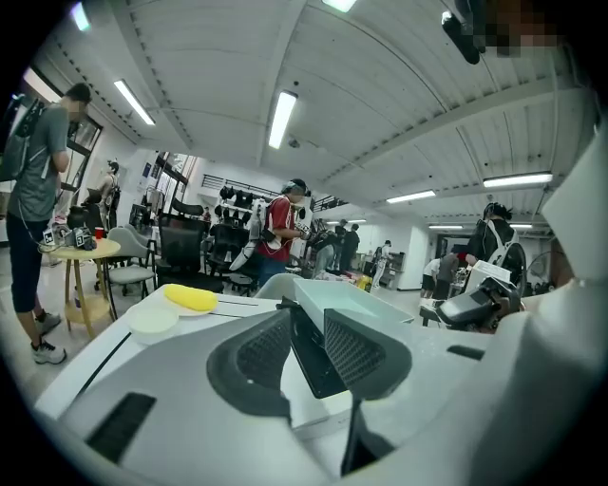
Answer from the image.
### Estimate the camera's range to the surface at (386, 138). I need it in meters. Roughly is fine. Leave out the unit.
1.76

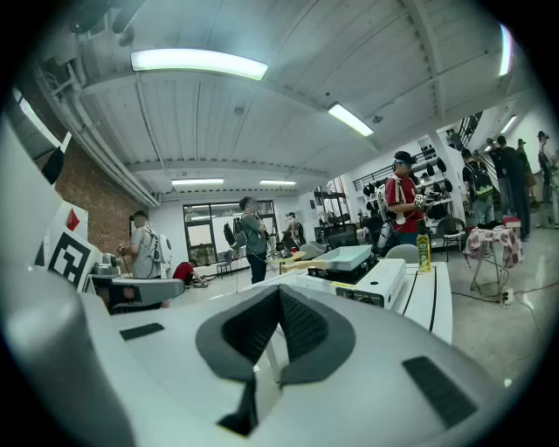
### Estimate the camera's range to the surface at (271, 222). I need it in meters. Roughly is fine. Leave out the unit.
4.60

